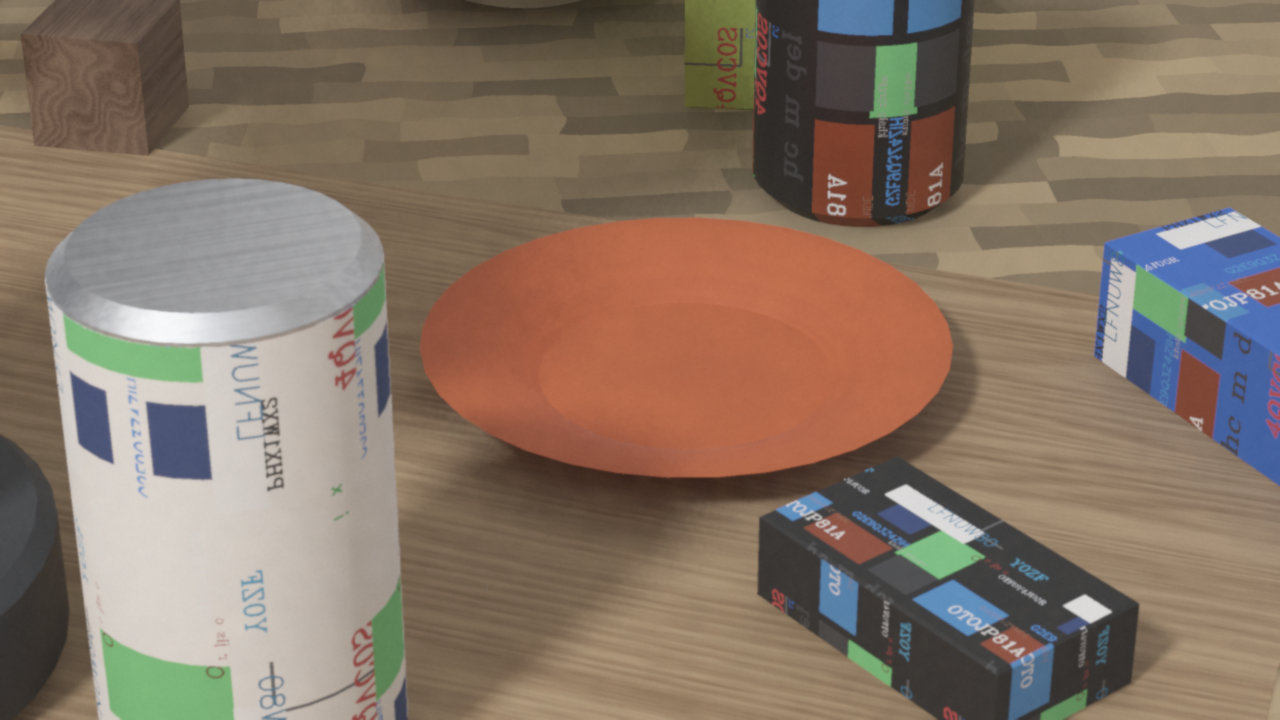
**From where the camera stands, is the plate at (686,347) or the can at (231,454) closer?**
the can

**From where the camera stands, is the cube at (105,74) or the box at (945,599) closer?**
the box

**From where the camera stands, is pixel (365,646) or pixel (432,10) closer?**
pixel (365,646)

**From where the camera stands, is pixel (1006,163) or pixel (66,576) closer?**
pixel (66,576)

